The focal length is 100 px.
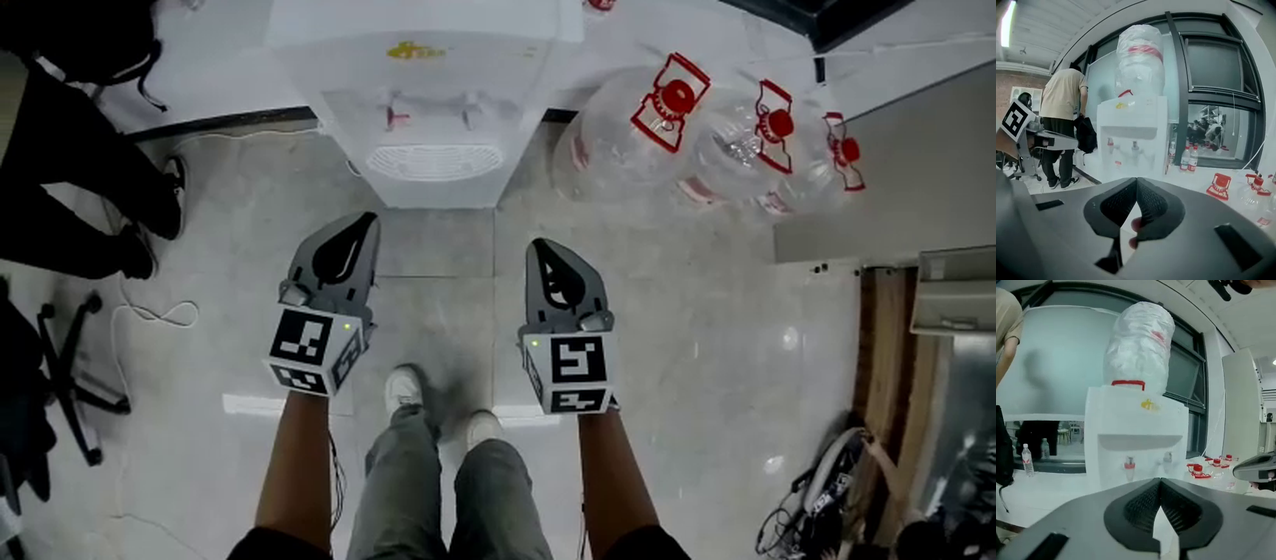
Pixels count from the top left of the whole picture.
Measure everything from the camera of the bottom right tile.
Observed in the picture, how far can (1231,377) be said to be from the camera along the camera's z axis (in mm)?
832

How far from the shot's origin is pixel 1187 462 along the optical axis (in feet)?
3.073

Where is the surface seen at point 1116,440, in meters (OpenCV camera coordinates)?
(-0.046, 0.048, 0.232)

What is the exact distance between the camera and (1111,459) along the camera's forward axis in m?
0.232

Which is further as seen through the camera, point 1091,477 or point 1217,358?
point 1217,358

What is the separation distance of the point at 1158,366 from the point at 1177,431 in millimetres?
227

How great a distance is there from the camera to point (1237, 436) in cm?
71.9

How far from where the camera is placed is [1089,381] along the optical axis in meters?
0.810

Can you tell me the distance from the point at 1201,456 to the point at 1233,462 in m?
0.489

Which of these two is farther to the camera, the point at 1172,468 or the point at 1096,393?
the point at 1172,468

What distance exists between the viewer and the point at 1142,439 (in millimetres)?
265

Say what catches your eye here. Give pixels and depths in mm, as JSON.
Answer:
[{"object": "dispenser", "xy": [1134, 437], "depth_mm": 228}]

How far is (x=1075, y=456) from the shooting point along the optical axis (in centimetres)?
84.1

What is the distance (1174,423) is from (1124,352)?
0.870ft

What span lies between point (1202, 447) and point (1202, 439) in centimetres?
11.5

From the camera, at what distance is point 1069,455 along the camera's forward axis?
2.756 feet

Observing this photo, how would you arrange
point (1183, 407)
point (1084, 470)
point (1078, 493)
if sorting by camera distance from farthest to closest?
point (1084, 470) > point (1078, 493) > point (1183, 407)

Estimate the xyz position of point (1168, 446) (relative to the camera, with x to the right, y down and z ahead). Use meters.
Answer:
(0.105, 0.088, 0.298)
